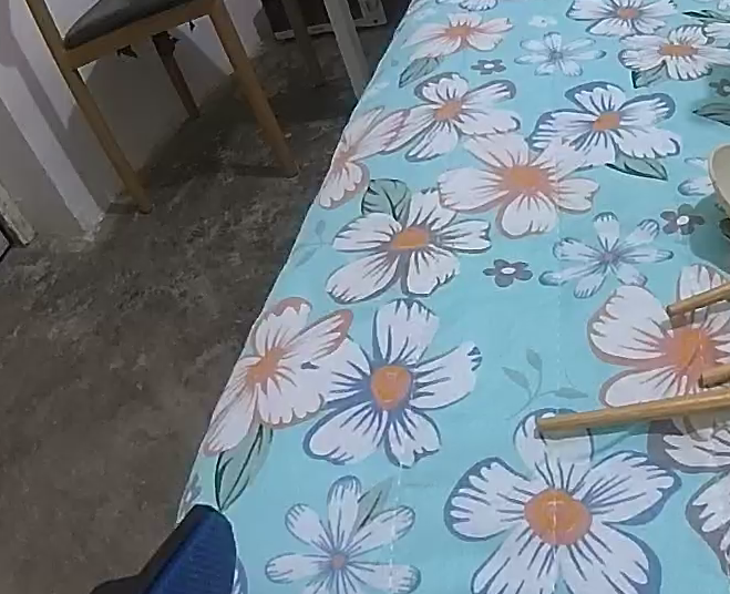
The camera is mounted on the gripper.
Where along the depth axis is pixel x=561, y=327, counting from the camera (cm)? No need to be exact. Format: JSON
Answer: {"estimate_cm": 24}
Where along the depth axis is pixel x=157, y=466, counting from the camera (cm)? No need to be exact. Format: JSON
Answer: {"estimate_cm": 91}
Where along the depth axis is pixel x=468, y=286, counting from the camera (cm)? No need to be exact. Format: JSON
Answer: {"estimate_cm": 26}
